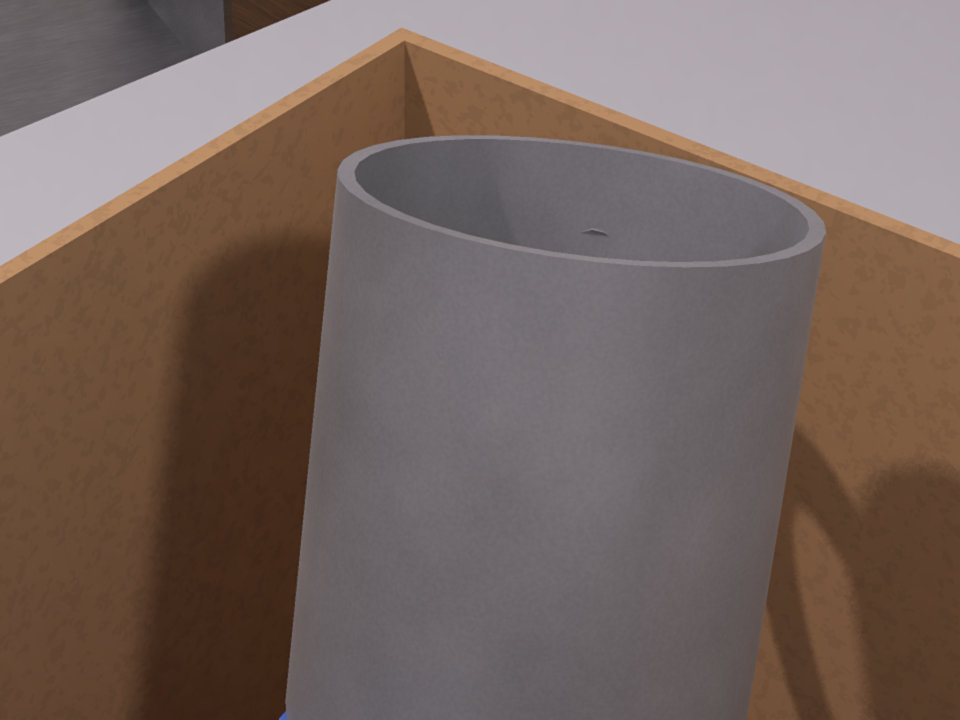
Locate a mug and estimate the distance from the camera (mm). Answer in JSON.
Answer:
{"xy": [547, 433], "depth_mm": 408}

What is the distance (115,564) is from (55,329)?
72mm

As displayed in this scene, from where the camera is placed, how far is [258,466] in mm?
585

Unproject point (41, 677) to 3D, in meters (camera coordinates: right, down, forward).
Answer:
(-0.098, 0.071, 0.546)

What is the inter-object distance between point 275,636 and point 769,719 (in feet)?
0.414

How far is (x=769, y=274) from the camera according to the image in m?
0.413

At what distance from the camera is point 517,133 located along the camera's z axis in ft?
1.834

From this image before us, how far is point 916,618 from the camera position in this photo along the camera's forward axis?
55.3 cm

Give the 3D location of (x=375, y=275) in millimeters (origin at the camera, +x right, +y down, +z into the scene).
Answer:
(-18, -14, 418)

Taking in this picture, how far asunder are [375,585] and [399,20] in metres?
0.634

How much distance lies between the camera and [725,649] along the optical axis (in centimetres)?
43.7

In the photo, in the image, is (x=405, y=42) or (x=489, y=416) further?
(x=405, y=42)

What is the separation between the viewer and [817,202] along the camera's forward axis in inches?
20.25

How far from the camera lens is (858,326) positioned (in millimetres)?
523

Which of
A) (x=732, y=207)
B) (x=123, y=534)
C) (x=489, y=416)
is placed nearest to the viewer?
(x=489, y=416)

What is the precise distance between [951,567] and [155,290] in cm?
18.5

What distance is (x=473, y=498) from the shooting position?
16.30 inches

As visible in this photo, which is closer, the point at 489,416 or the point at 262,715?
the point at 489,416
